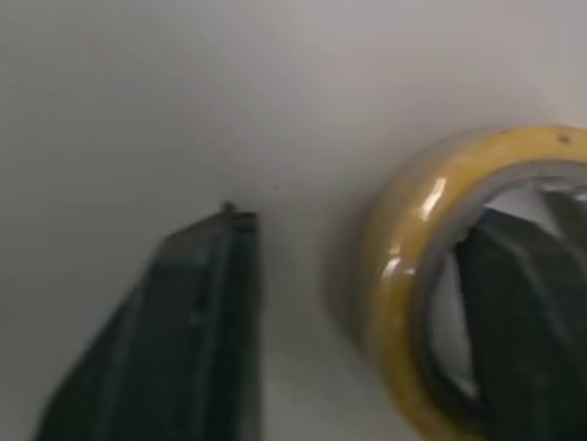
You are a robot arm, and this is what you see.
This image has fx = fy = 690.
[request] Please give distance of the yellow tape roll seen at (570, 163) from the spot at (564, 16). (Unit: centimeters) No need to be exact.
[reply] 2 cm.
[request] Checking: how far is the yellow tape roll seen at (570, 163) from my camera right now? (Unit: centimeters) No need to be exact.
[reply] 9 cm.
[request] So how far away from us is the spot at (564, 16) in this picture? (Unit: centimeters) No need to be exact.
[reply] 9 cm.
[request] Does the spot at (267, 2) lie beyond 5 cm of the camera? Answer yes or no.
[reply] Yes.
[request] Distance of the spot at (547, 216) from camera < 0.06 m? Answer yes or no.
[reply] No.
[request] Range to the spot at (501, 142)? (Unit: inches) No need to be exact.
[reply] 3 in.
